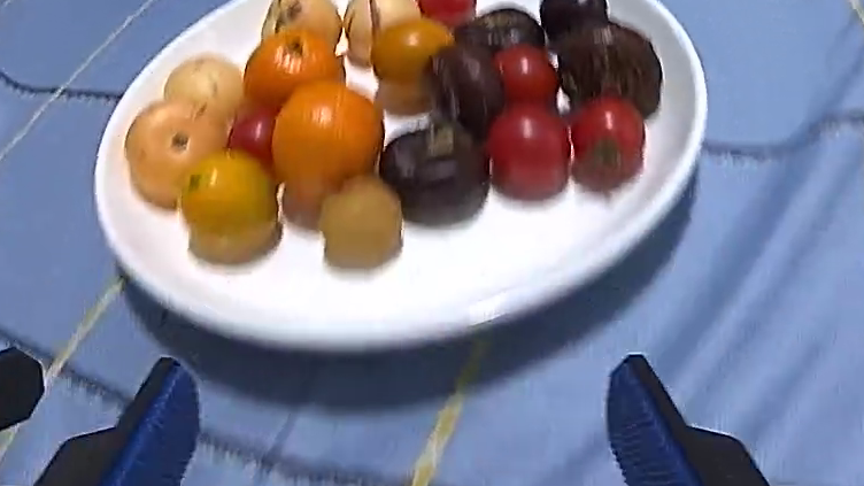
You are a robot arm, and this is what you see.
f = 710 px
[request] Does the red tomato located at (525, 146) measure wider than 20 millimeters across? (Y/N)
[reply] Y
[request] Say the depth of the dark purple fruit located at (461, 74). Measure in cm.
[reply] 27.6 centimeters
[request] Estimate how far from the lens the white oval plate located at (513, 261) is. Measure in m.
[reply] 0.246 meters
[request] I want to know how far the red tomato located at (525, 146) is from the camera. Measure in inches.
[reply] 10.1 inches
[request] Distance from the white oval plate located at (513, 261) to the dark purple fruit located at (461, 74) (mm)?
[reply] 78 millimeters
